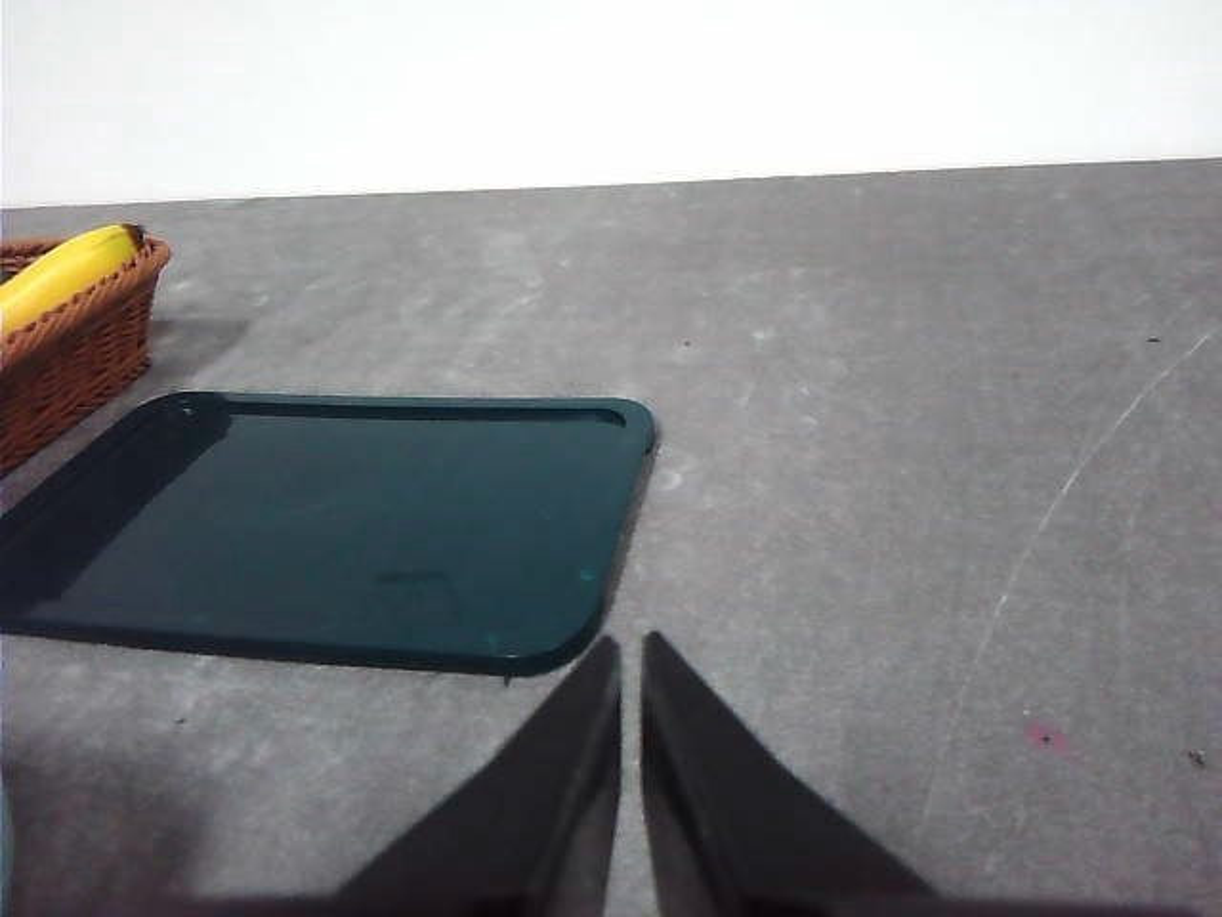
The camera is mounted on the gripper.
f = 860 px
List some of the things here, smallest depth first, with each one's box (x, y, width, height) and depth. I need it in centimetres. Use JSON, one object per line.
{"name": "dark green tray", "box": [0, 394, 653, 280], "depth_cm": 33.3}
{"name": "brown wicker basket", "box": [0, 237, 170, 239], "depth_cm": 44.1}
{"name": "yellow banana", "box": [0, 224, 143, 108], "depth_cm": 44.9}

